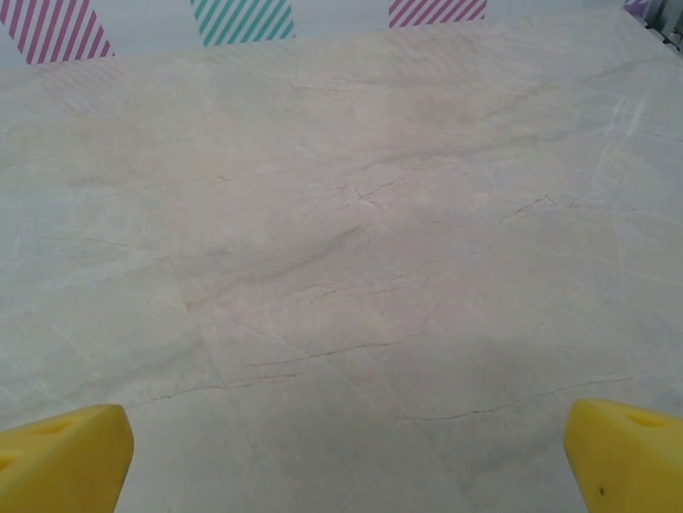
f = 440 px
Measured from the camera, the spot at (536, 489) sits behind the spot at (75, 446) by 6.7 centimetres.
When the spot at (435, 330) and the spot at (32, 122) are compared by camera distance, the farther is the spot at (32, 122).
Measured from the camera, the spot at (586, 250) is 20.7 centimetres away.
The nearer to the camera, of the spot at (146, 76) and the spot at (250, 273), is the spot at (250, 273).
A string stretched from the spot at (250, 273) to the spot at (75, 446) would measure 14.1 centimetres.
